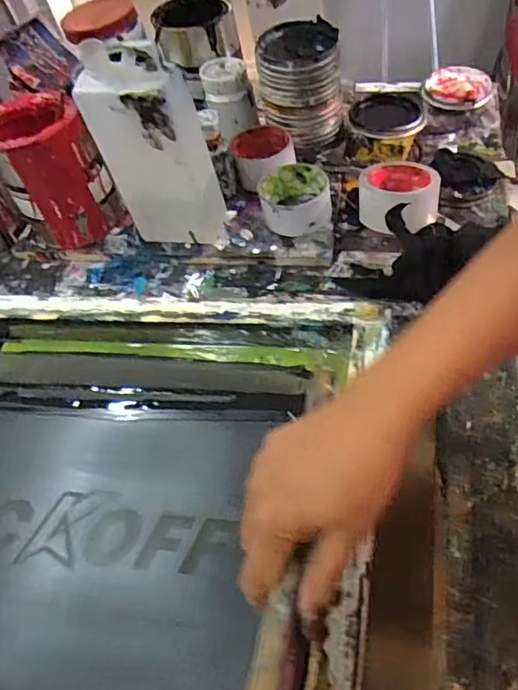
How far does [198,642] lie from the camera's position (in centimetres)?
41.7

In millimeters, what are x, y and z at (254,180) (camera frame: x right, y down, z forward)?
(-2, -213, 698)

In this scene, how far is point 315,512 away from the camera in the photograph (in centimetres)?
30.4

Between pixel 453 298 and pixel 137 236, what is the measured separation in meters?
0.460

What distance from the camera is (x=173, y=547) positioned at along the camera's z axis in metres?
0.461

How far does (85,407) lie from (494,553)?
39.7 centimetres

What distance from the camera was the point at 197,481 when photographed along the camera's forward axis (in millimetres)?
491

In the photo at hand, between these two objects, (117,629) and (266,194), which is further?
(266,194)

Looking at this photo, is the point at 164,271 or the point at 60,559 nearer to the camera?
the point at 60,559

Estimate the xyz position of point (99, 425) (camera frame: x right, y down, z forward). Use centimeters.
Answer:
(-14.6, 7.4, 54.7)

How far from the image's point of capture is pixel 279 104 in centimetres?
68.6

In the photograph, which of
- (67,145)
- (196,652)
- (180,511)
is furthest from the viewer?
(67,145)

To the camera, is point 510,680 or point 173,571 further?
point 173,571

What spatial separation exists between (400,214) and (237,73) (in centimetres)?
30.7

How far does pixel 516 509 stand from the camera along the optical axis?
431 mm

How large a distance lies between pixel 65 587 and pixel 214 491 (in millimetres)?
132

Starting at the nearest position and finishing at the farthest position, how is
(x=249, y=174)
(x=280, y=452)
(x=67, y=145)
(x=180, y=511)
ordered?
(x=280, y=452), (x=180, y=511), (x=67, y=145), (x=249, y=174)

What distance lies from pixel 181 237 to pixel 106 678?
441 mm

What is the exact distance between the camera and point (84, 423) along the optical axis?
0.555 meters

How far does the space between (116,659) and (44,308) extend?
346 mm

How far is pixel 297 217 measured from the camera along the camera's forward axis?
0.635 meters

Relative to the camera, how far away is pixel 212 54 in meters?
0.738

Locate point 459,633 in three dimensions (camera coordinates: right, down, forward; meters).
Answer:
(0.148, 0.210, 0.389)
